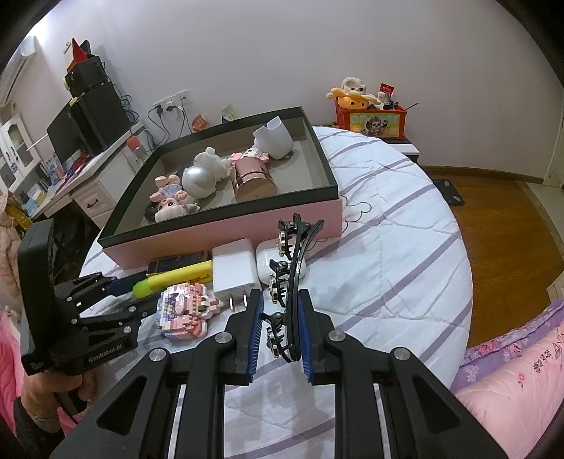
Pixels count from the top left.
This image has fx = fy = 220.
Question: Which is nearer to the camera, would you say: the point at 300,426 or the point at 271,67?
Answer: The point at 300,426.

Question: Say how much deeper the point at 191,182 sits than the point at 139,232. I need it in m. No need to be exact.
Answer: 0.06 metres.

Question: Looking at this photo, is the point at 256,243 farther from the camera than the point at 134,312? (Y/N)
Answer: Y.

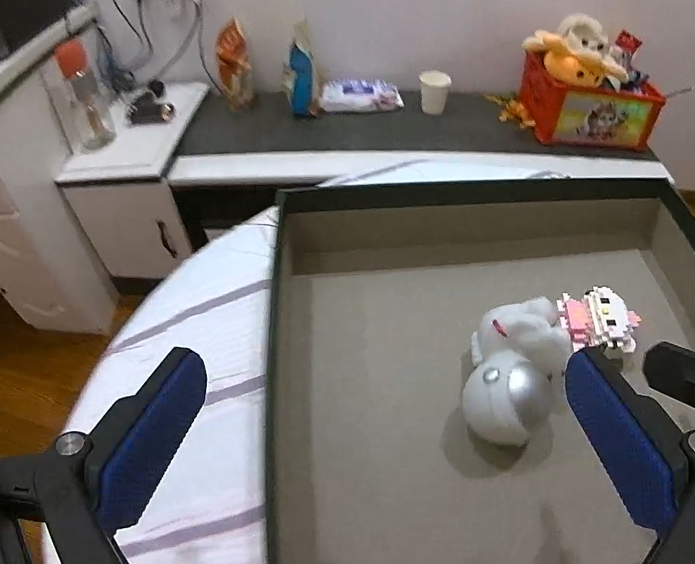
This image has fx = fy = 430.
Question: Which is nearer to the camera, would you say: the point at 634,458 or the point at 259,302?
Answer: The point at 634,458.

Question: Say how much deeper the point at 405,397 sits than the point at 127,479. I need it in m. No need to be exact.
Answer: 0.16 metres.

